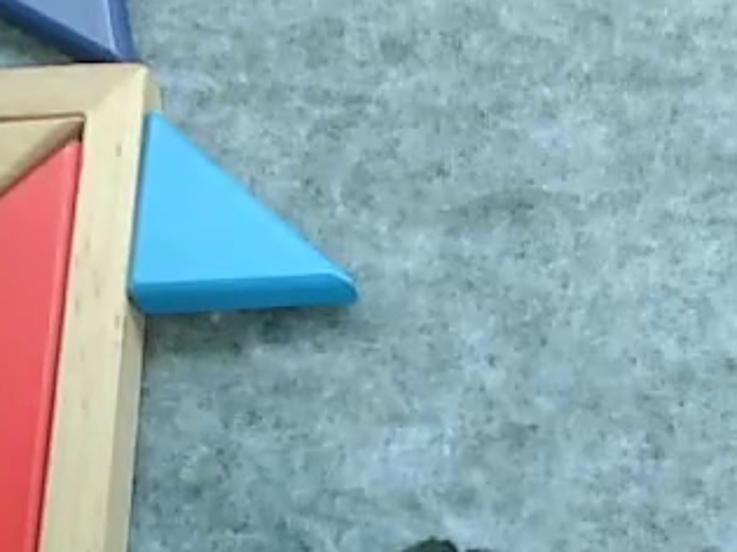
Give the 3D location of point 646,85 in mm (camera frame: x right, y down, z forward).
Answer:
(48, -33, 181)

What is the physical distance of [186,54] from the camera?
0.647 feet

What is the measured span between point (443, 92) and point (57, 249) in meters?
0.068

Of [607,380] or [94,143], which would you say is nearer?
[607,380]

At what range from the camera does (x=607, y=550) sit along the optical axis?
0.485ft

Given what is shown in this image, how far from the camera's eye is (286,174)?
0.184m

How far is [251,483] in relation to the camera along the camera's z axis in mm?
162

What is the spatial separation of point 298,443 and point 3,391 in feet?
0.141

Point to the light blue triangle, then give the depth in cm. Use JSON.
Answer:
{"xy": [207, 242], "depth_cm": 17.0}

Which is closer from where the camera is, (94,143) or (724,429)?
(724,429)

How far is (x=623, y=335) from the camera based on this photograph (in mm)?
162

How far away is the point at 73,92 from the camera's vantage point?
0.186m

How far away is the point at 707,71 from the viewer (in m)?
0.180

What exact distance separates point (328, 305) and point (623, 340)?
1.86 inches

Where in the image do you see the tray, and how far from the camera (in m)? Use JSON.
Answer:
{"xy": [113, 398], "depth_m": 0.161}

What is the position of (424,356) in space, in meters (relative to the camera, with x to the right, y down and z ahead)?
(0.009, 0.013, 0.165)

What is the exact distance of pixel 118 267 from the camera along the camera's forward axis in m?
0.171

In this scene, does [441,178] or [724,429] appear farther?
[441,178]

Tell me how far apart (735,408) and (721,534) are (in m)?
0.020
